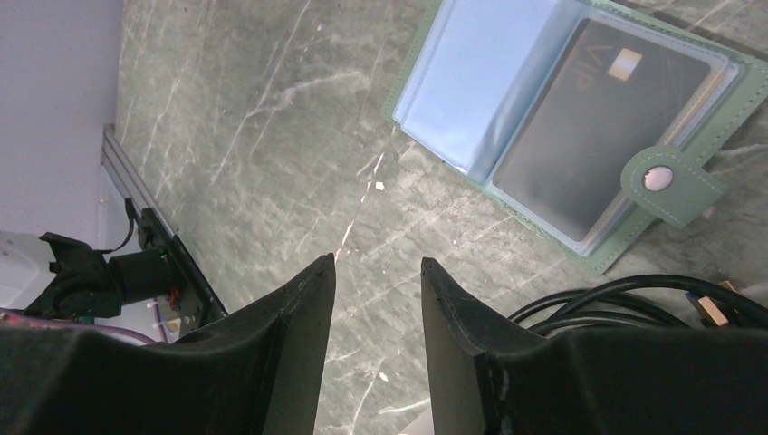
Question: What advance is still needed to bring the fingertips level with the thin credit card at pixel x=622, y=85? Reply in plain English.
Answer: 6.4 cm ahead.

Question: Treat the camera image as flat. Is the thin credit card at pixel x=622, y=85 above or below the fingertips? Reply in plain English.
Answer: The thin credit card at pixel x=622, y=85 appears above the fingertips in the camera image.

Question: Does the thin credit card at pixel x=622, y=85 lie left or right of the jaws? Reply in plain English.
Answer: From what I can see, right.

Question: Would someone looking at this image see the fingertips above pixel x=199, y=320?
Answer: Yes.

